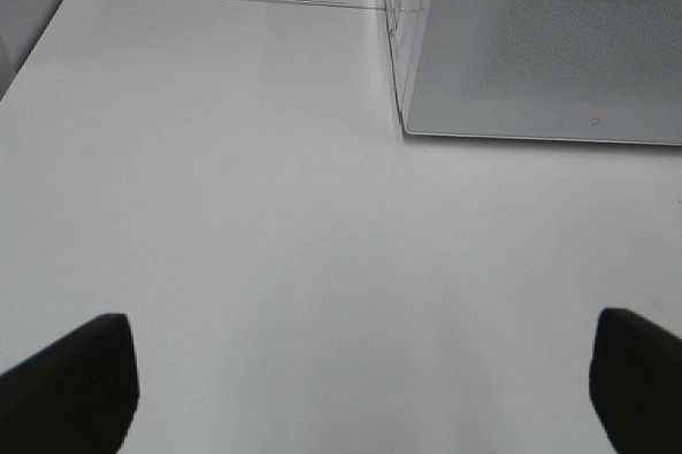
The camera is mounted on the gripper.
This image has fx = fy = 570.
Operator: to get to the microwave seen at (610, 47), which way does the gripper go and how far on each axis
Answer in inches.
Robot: right by 8.1 inches, up by 1.0 inches, forward by 15.0 inches
